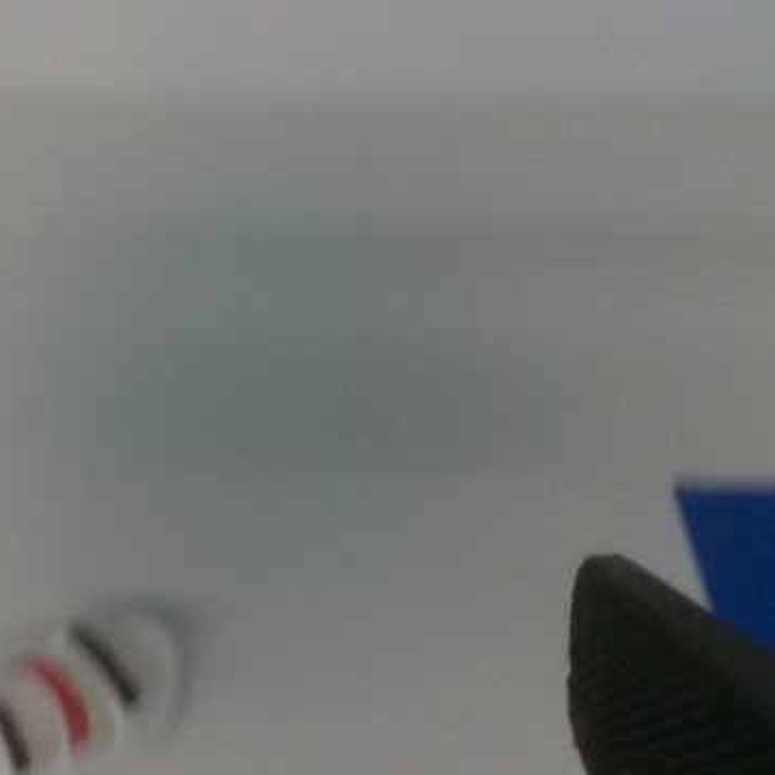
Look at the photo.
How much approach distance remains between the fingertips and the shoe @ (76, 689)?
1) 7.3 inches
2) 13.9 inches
1

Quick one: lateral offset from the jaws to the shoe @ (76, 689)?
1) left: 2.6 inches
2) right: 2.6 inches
1

